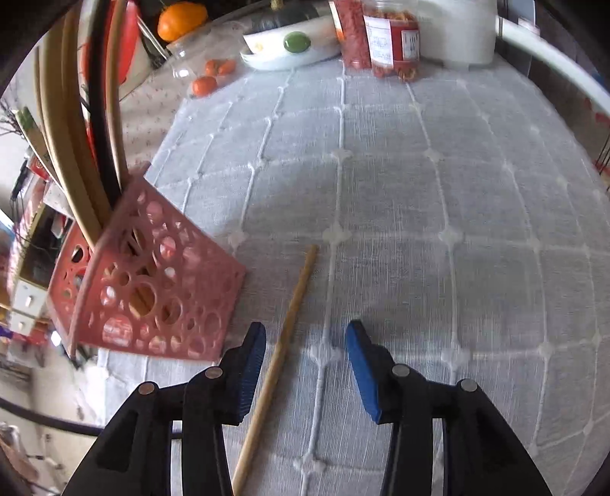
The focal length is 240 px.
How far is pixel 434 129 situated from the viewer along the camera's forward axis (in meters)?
0.15

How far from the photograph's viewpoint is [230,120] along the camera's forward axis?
0.744 ft

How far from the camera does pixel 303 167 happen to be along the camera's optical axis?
6.67 inches

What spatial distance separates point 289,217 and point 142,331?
115 mm

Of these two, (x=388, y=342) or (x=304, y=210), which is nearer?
(x=388, y=342)

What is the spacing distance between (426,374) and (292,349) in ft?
0.25

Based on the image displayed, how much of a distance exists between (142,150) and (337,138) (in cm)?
52.7

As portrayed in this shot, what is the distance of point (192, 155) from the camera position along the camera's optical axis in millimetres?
221

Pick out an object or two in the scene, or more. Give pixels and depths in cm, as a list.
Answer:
- grey checked tablecloth (438, 198): 13.4 cm
- pink utensil basket (152, 298): 8.5 cm
- wooden chopstick (282, 350): 12.6 cm

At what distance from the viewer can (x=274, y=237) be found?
6.10 inches

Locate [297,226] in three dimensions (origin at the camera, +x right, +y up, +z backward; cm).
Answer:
(-0.6, 2.8, -15.3)

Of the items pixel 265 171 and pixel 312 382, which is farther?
pixel 265 171

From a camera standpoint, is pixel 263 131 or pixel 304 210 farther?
pixel 263 131

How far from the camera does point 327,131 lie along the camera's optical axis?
0.585 feet

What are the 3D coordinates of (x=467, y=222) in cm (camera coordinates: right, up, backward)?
(10.3, 3.0, -12.3)

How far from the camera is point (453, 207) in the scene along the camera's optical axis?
129 millimetres

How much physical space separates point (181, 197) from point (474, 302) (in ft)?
0.83

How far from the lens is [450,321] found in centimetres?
10.8
